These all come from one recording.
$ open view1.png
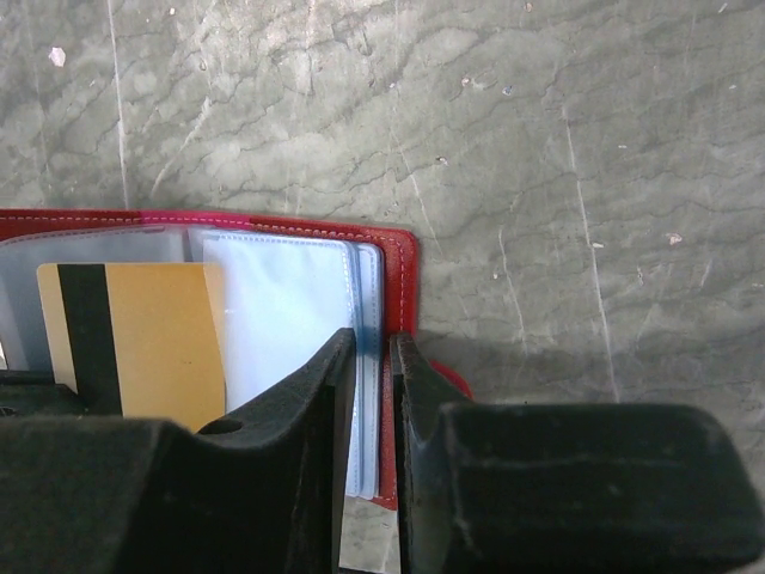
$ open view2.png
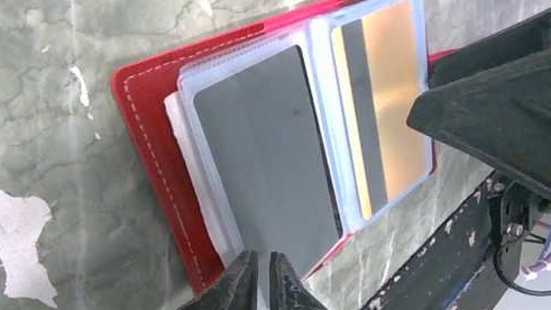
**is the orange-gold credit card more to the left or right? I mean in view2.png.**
right

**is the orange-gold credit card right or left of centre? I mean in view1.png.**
left

